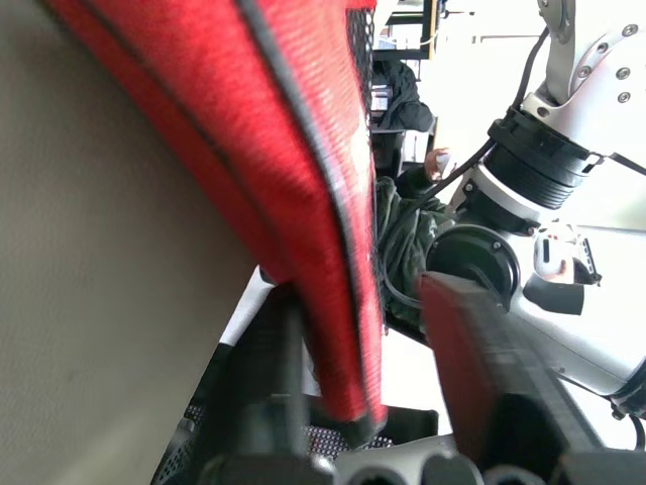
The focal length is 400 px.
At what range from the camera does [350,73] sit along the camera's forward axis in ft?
0.218

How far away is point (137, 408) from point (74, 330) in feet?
0.093

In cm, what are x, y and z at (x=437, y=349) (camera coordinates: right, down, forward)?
(2.4, 2.2, 8.3)

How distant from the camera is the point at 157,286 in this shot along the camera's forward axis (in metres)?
0.094

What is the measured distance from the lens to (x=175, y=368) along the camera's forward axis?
0.338 feet

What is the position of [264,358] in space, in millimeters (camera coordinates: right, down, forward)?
(-10, 19, 66)

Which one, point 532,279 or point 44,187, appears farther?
point 532,279

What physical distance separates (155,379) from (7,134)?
0.063m

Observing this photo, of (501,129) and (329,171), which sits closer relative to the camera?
(329,171)

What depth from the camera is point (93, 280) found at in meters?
0.079

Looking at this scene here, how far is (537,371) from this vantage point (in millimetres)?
63

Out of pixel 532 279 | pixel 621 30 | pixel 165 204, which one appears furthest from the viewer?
pixel 532 279

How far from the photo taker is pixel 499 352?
6.6 centimetres

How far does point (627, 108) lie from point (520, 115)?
0.048 metres

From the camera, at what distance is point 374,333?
9.3 cm

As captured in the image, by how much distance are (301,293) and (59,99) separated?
0.179 ft

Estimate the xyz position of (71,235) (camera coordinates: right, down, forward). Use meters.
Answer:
(-0.047, -0.002, 0.073)

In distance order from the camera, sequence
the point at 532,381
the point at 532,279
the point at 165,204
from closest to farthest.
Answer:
the point at 532,381 < the point at 165,204 < the point at 532,279

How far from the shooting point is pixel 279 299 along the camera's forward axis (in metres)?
0.080

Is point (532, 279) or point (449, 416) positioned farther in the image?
point (532, 279)

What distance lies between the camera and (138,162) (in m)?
0.082

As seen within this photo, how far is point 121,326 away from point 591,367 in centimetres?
27.0

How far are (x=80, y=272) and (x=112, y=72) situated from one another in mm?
38
